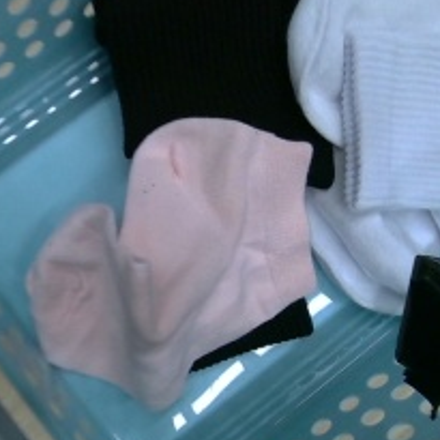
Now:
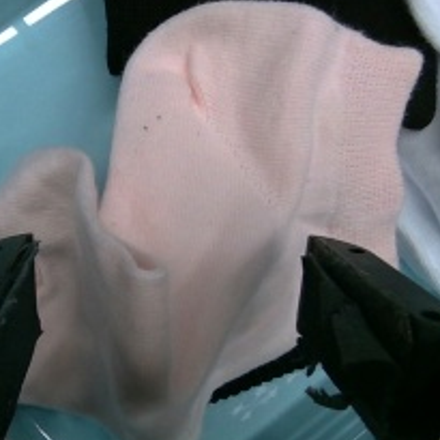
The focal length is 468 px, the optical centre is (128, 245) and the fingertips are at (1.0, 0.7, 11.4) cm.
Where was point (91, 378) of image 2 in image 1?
[113, 351]
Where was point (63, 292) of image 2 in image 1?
[95, 293]
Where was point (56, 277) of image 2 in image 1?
[91, 283]
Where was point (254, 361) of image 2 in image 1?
[219, 340]
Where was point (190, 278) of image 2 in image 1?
[172, 278]
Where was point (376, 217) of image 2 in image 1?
[294, 245]
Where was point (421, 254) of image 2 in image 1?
[337, 271]
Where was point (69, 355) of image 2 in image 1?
[101, 336]
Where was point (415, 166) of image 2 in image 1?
[327, 212]
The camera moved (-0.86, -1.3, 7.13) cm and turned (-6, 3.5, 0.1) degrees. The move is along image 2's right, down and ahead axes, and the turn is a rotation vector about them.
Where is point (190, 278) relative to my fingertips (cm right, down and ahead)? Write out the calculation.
Same point in image 1: (172, 278)
Lens distortion: small
Corrected for the turn = (172, 278) rotated by (6, -3.5, -0.1) degrees = (143, 229)
Parallax in y = 229 - 278 = -49 px
Pixels from centre = 229 - 245 = -16 px
Depth = (focal length · move down - pixels from centre · move ahead) / parallax = (468 · (-1.3) - (-16) · 7.13) / (-49) = (-608.4 - (-114.08)) / (-49) = -494.32 / (-49) = 10.1 cm
Right of the camera = (x - centre x) · depth / focal length = (190 - 128) · 10.1 / 468 = 1.3 cm
Down from the camera = (y - centre y) · depth / focal length = (278 - 245) · 10.1 / 468 = 0.7 cm
From the fingertips = (right, down, depth) - fingertips = (1.3, 0.7, 10.1) - (1.0, 0.7, 11.4) = (0.3, 0.0, -1.3) cm
Would the fingertips close on that exact spot? yes
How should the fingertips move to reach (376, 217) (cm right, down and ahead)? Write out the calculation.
Same point in image 1: (294, 245)
Lens distortion: small
Corrected for the turn = (294, 245) rotated by (6, -3.5, -0.1) degrees = (263, 196)
Parallax in x = 263 - 376 = -113 px
Pixels from centre = 263 - 128 = 135 px
Depth = (focal length · move right - pixels from centre · move ahead) / parallax = (468 · (-0.86) - 135 · 7.13) / (-113) = (-402.48 - 962.55) / (-113) = -1365.03 / (-113) = 12.1 cm
Right of the camera = (x - centre x) · depth / focal length = (376 - 128) · 12.1 / 468 = 6.4 cm
Down from the camera = (y - centre y) · depth / focal length = (217 - 245) · 12.1 / 468 = -0.7 cm
From the fingertips = (right, down, depth) - fingertips = (6.4, -0.7, 12.1) - (1.0, 0.7, 11.4) = (5.4, -1.4, 0.7) cm
Would the fingertips close on that exact spot? no
